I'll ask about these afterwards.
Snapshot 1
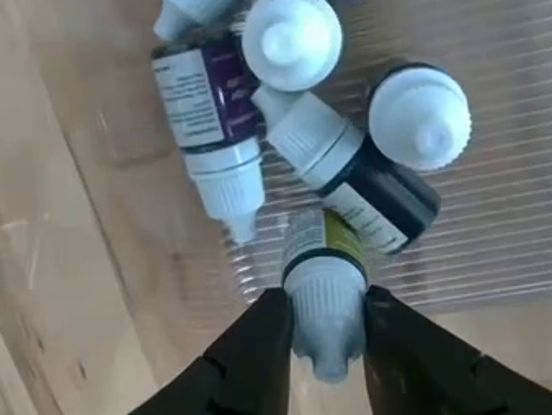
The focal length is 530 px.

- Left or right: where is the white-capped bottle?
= right
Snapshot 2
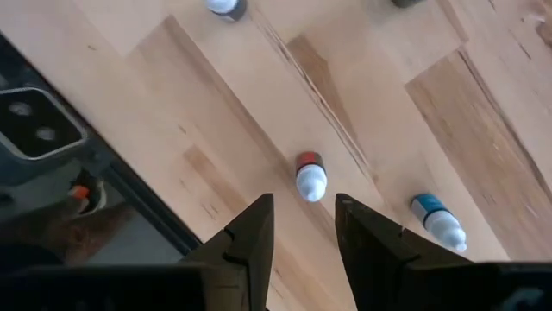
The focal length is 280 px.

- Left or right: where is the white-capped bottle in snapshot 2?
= right
